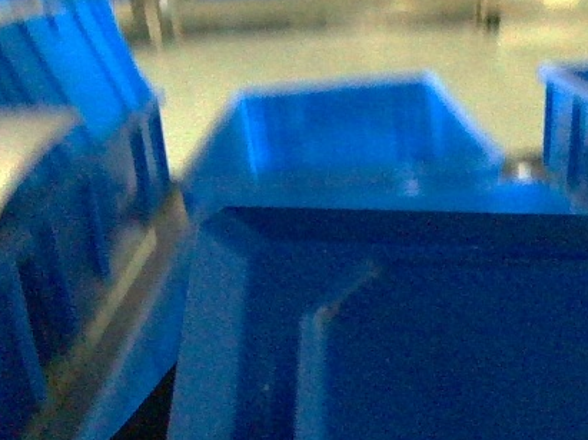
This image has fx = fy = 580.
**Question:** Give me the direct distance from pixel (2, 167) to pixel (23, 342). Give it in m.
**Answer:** 0.141m.

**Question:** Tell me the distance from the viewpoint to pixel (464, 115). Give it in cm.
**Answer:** 68.0cm.

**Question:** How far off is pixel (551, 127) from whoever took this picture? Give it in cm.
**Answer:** 87.0cm.

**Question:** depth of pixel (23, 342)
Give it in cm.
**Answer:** 48.3cm.

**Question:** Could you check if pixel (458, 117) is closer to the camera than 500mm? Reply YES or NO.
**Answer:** NO.

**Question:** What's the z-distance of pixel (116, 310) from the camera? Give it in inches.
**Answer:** 24.8in.

